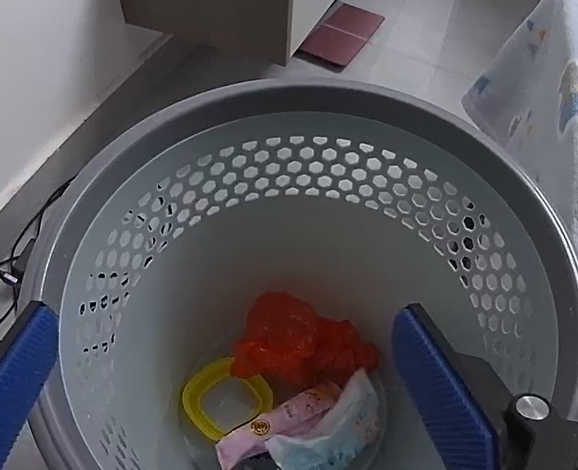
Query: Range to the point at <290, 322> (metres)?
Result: 0.371 metres
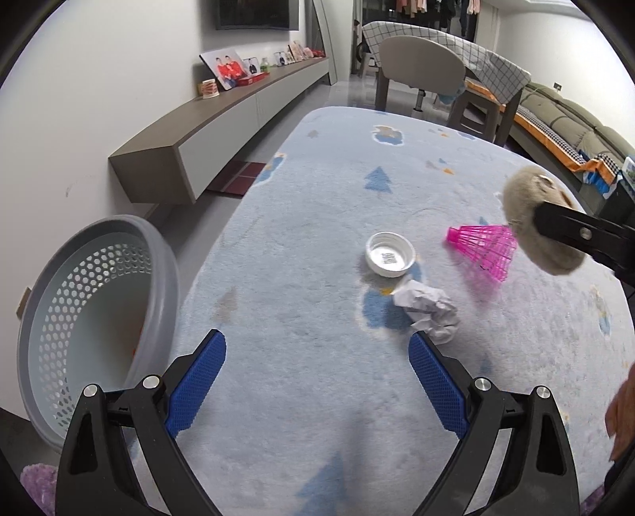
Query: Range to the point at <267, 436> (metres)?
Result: 0.117 metres
